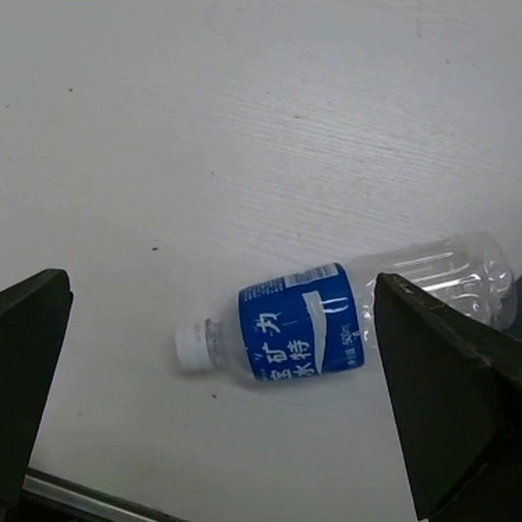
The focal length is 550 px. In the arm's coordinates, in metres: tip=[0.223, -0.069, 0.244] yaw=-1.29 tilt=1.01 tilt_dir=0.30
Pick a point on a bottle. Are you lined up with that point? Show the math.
Bottle: pixel (349, 321)
Going straight down, the gripper lands at: (243, 289)
Offset right in the picture ≈ 0.063 m
Offset up in the picture ≈ -0.019 m
Picture right, in the arm's axes = (cos(yaw), sin(yaw)) = (cos(-1.29), sin(-1.29)) = (0.277, -0.961)
Picture up, in the arm's axes = (-sin(yaw), cos(yaw)) = (0.961, 0.277)
Move = offset right × picture right + offset up × picture up = 0.063 × (0.277, -0.961) + (-0.019) × (0.961, 0.277) = (-0.001, -0.066) m
Goal = tip + move = (0.223, -0.069) + (-0.001, -0.066) = (0.222, -0.135) m
Distance to move = √((-0.001)² + (-0.066)²) = 0.066 m
Lined up (within 0.02 m)? 0.066 ≥ 0.02, so no
